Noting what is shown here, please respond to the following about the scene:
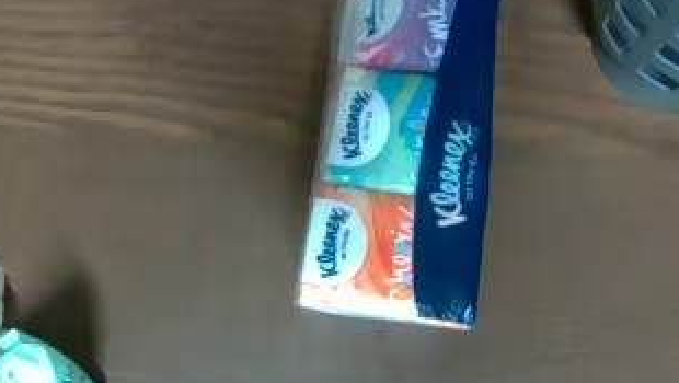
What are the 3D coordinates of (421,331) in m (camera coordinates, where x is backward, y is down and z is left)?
(-0.348, 0.067, -0.038)

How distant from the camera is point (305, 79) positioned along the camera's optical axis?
1.228 feet

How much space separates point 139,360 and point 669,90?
10.84 inches

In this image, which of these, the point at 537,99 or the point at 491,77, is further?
the point at 537,99

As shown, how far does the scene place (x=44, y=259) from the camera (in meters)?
0.353

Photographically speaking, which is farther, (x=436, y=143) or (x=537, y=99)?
(x=537, y=99)

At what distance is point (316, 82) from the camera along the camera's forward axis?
374 millimetres

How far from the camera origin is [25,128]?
1.207ft

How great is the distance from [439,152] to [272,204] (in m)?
0.096

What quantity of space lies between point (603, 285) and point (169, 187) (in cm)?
21.7

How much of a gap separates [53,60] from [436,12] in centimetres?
20.7

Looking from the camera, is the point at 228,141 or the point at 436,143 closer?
the point at 436,143

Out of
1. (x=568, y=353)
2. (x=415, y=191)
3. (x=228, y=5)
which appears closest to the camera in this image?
(x=415, y=191)

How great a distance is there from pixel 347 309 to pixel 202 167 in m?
0.116

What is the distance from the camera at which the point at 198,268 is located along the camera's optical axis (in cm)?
35.3

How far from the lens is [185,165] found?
364mm

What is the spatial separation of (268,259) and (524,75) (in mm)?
160

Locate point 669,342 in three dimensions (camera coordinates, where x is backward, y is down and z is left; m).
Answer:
(-0.348, 0.070, -0.152)

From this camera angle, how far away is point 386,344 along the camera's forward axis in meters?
0.346

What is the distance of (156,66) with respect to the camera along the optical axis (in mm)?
376

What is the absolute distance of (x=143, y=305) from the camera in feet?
1.144

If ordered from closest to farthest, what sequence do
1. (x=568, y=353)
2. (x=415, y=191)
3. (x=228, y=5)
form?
(x=415, y=191) → (x=568, y=353) → (x=228, y=5)

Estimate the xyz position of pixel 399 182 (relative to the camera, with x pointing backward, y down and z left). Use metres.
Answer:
(-0.305, -0.004, -0.024)
